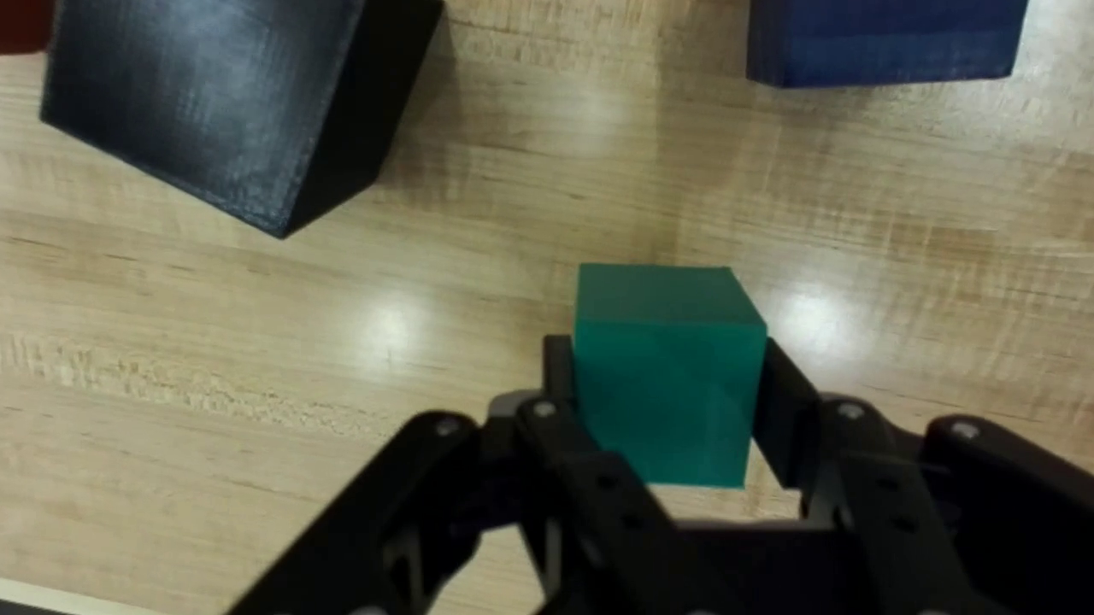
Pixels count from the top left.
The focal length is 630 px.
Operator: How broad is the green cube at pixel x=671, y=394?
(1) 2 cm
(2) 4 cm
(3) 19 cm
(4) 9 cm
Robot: (2)
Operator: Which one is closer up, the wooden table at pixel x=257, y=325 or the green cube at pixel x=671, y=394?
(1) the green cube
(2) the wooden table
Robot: (1)
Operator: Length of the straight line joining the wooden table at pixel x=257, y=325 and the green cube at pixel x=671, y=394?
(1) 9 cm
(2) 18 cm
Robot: (2)
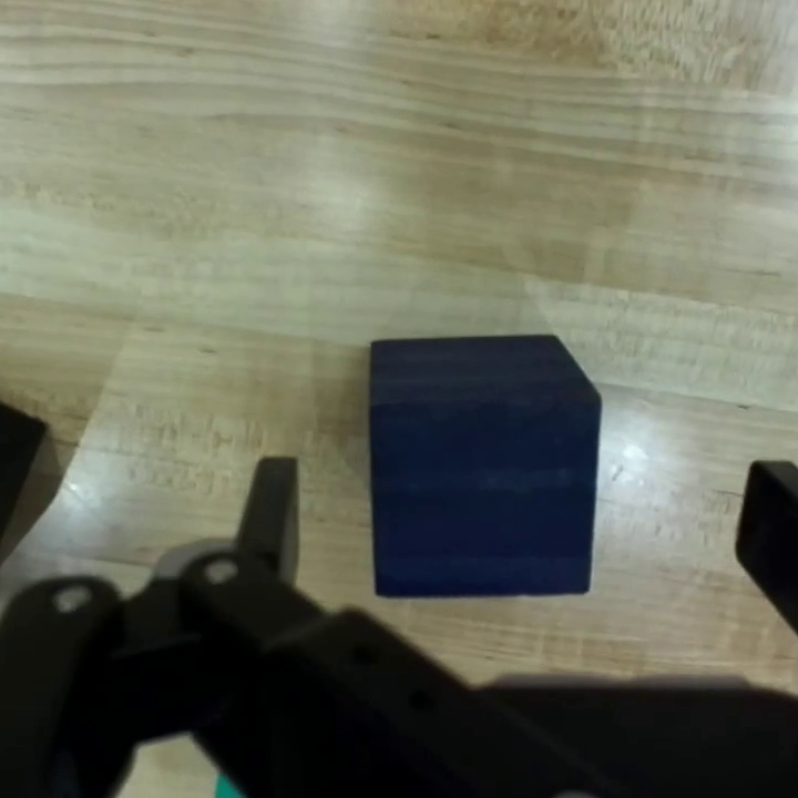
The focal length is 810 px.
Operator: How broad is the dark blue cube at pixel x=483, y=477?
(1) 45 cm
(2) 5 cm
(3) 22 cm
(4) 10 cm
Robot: (2)
